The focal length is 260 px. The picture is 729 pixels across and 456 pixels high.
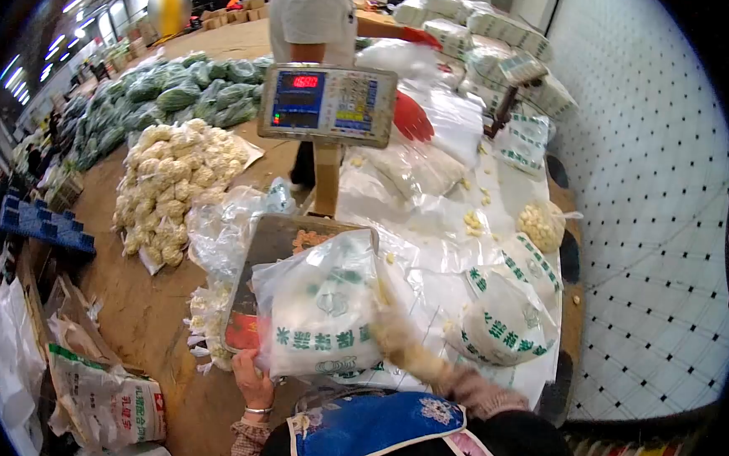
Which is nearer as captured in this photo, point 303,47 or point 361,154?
point 303,47

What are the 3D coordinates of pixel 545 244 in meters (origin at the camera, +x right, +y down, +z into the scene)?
(0.566, 0.037, 0.660)

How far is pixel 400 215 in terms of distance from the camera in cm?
70.8

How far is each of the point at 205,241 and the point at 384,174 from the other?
75.6 centimetres

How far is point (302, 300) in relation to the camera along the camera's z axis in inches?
15.72

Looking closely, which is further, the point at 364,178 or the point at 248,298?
the point at 364,178

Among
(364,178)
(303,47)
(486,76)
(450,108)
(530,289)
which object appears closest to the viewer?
(530,289)

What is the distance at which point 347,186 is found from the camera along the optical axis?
760 millimetres

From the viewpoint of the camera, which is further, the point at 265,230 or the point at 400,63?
the point at 400,63

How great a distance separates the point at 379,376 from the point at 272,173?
1.53 metres

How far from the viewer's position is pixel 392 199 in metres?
0.73

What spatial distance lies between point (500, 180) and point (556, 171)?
0.43 metres

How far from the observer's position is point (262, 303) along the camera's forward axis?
1.350 feet

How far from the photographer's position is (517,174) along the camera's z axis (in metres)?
0.85

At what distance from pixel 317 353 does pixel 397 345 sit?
0.423ft

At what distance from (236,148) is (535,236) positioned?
6.288 feet

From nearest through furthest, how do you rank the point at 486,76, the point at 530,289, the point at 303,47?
1. the point at 530,289
2. the point at 303,47
3. the point at 486,76

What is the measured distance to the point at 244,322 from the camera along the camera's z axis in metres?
0.45

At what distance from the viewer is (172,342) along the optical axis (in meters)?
1.01

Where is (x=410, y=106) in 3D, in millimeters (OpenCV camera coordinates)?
(125, -329, 631)

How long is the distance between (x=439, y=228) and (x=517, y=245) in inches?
9.59

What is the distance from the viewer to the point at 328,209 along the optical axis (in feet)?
2.07

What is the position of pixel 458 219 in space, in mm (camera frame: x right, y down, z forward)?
(278, -29, 731)
